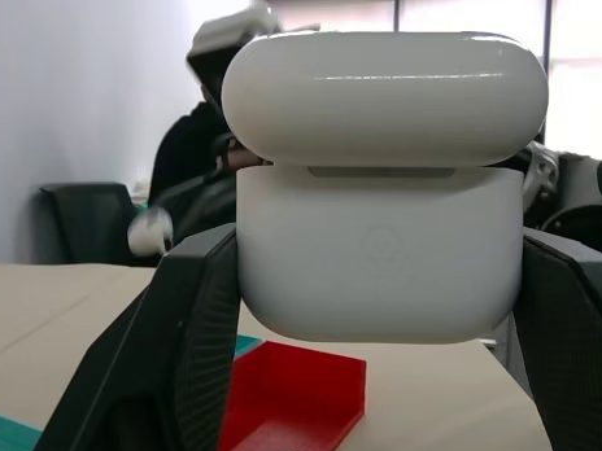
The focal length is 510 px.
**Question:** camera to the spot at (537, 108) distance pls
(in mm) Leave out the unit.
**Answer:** 75

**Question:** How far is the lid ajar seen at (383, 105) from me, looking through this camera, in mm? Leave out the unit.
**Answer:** 74

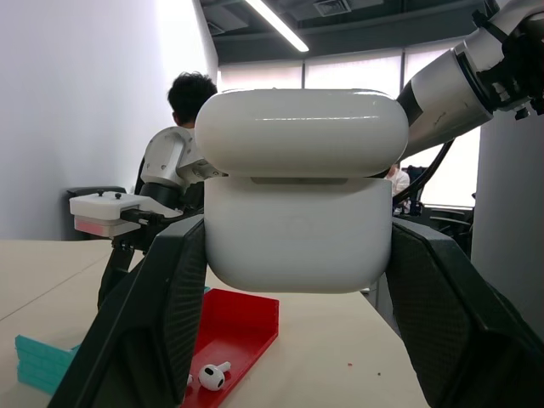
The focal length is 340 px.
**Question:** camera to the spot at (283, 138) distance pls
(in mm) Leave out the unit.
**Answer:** 75

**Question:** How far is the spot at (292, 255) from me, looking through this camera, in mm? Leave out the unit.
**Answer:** 86

